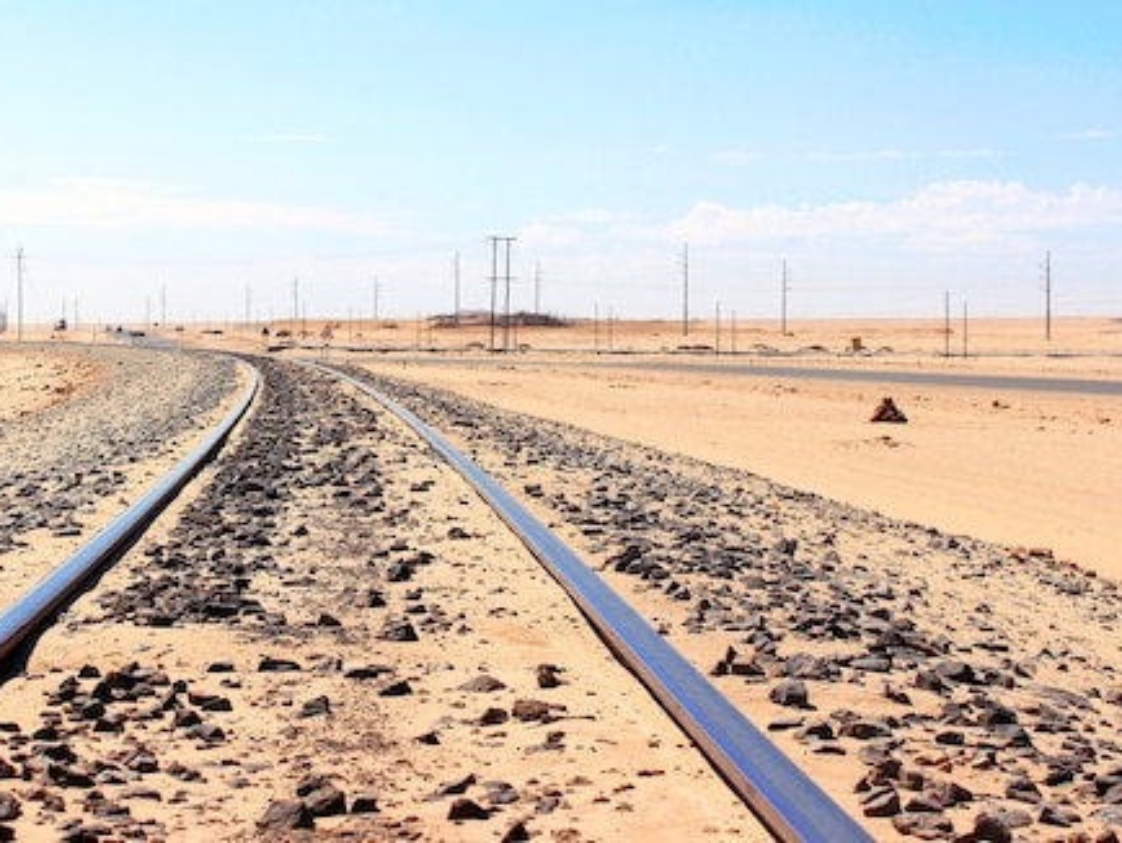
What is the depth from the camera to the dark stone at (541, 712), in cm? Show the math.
Edge pixels: (510, 709), (565, 711)
Real size across the line of sight ≈ 19.9 cm
Size in the image = √((565 - 510)² + (711 - 709)²) = 55 px
Focal length ≈ 1680 px
Depth = focal length × real size / size in the image = 1680 × 19.9 / 55 = 607.9 cm
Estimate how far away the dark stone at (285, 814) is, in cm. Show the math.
Edge pixels: (259, 821), (312, 821)
Real size across the line of sight ≈ 15.2 cm
Size in the image = 312 - 259 = 53 px
Depth = focal length × real size / size in the image = 1680 × 15.2 / 53 = 481.8 cm
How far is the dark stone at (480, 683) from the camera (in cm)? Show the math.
Edge pixels: (458, 686), (506, 686)
Real size across the line of sight ≈ 19.0 cm
Size in the image = 506 - 458 = 48 px
Depth = focal length × real size / size in the image = 1680 × 19.0 / 48 = 665.0 cm
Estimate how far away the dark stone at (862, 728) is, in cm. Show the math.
Edge pixels: (839, 732), (888, 728)
Real size across the line of sight ≈ 17.1 cm
Size in the image = √((888 - 839)² + (732 - 728)²) = 49 px
Depth = focal length × real size / size in the image = 1680 × 17.1 / 49 = 586.3 cm
